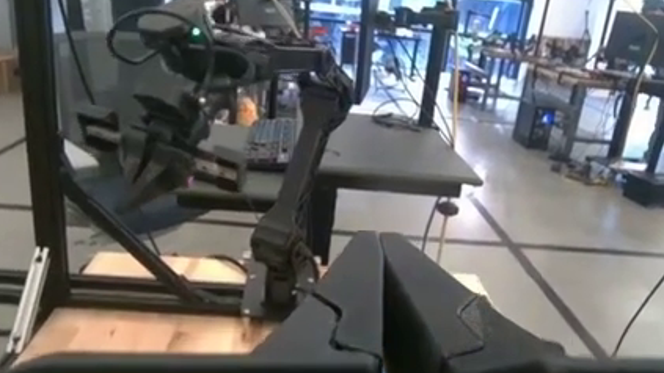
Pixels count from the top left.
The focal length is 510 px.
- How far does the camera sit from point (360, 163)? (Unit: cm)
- 120.3 centimetres
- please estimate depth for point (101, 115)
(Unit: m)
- 0.533 metres
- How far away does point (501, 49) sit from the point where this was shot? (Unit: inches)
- 216.6 inches
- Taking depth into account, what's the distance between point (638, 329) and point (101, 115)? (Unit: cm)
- 273.9 centimetres
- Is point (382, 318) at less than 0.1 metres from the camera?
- yes
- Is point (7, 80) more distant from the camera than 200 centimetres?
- yes
